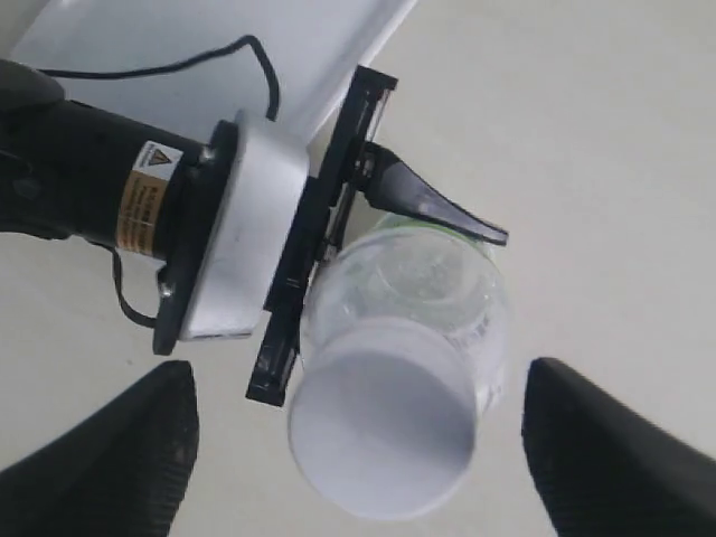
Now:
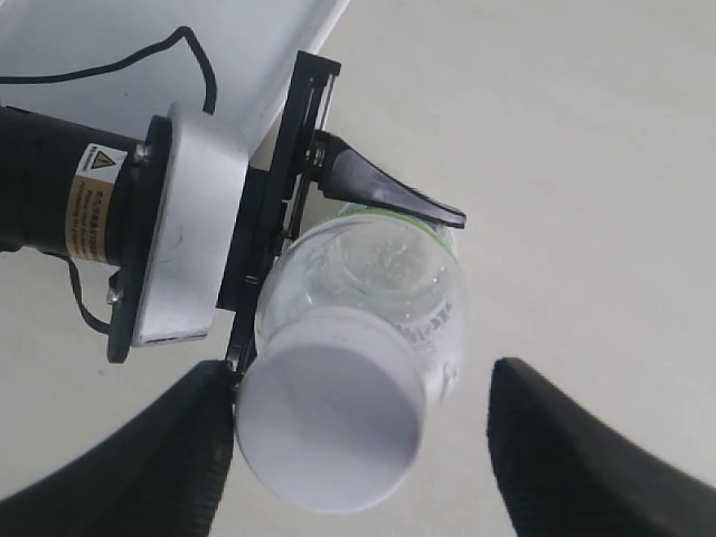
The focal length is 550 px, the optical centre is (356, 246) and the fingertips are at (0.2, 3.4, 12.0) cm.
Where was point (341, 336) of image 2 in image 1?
[400, 345]
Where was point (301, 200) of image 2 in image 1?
[346, 208]
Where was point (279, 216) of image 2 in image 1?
[323, 222]
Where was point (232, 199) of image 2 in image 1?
[289, 206]
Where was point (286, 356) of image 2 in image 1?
[343, 361]
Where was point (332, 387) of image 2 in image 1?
[386, 394]
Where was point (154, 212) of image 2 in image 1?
[214, 212]
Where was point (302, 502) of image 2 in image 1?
[349, 506]
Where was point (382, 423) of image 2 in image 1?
[433, 430]
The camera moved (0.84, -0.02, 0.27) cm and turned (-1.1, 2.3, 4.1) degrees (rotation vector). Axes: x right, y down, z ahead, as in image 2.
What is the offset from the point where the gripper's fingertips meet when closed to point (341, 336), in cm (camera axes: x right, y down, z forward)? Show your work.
Match in image 1: (400, 345)
Lens distortion: small
Corrected for the turn = (400, 345) rotated by (1.1, -2.3, -4.1) degrees = (384, 331)
Shift in x = 384 - 341 = 43 px
Pixels from centre = 384 - 356 = 28 px
Depth = (focal length * move right - pixels from centre * move ahead) / shift = (550 * 0.84 - 28 * 0.27) / 43 = (462 - 7.56) / 43 = 454.44 / 43 = 10.6 cm
Right of the camera = (x - centre x) * depth / focal length = (341 - 356) * 10.6 / 550 = -0.3 cm
Down from the camera = (y - centre y) * depth / focal length = (336 - 246) * 10.6 / 550 = 1.7 cm
From the fingertips = (right, down, depth) - fingertips = (-0.3, 1.7, 10.6) - (0.2, 3.4, 12.0) = (-0.5, -1.7, -1.4) cm
Would closing now pinch that exact spot? no
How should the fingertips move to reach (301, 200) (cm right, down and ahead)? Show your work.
Match in image 1: (346, 208)
Lens distortion: small
Corrected for the turn = (346, 208) rotated by (1.1, -2.3, -4.1) degrees = (321, 199)
Shift in x = 321 - 301 = 20 px
Pixels from centre = 321 - 356 = -35 px
Depth = (focal length * move right - pixels from centre * move ahead) / shift = (550 * 0.84 - (-35) * 0.27) / 20 = (462 - (-9.45)) / 20 = 471.45 / 20 = 23.6 cm
Right of the camera = (x - centre x) * depth / focal length = (301 - 356) * 23.6 / 550 = -2.4 cm
Down from the camera = (y - centre y) * depth / focal length = (200 - 246) * 23.6 / 550 = -2.0 cm
From the fingertips = (right, down, depth) - fingertips = (-2.4, -2.0, 23.6) - (0.2, 3.4, 12.0) = (-2.6, -5.4, 11.6) cm
Would closing now pinch that exact spot? no
